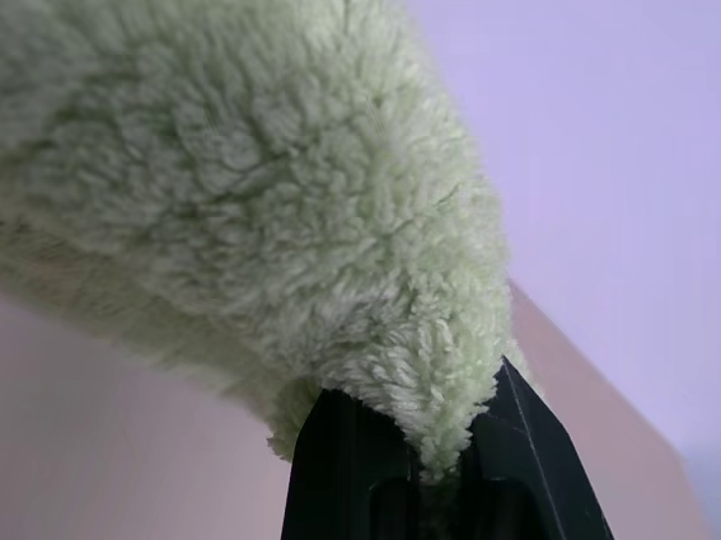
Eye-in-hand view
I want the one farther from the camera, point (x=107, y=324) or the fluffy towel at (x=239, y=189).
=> point (x=107, y=324)
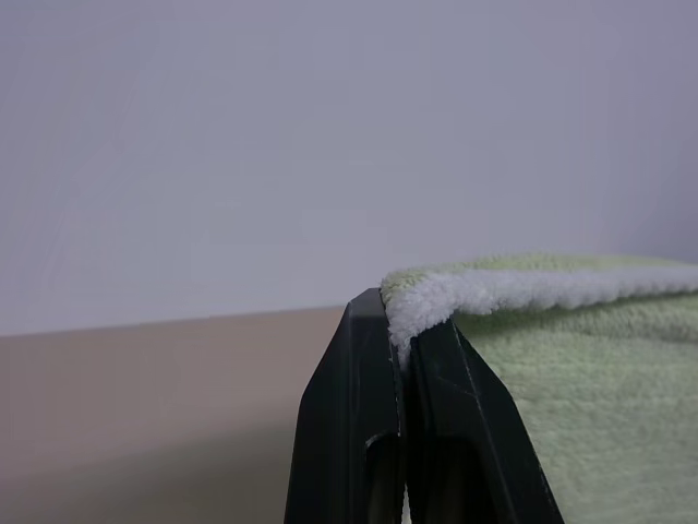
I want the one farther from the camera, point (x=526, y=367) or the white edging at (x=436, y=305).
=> point (x=526, y=367)
